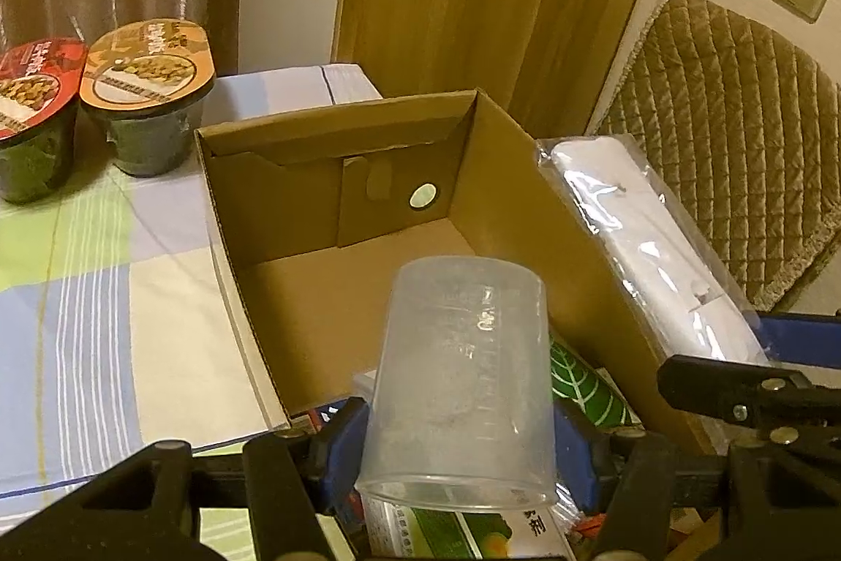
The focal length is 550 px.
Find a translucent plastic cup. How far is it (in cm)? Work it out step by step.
Location: (462, 410)
Edges: (376, 383), (551, 383)
Size in the image = 551 - 376 = 175 px
Real size ≈ 4.7 cm
Depth = focal length · real size / size in the image = 550 · 4.7 / 175 = 14.8 cm
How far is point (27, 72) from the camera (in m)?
0.374
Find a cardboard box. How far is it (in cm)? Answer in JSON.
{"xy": [316, 225], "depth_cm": 40.5}
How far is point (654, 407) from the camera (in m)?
0.320
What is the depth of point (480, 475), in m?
0.125
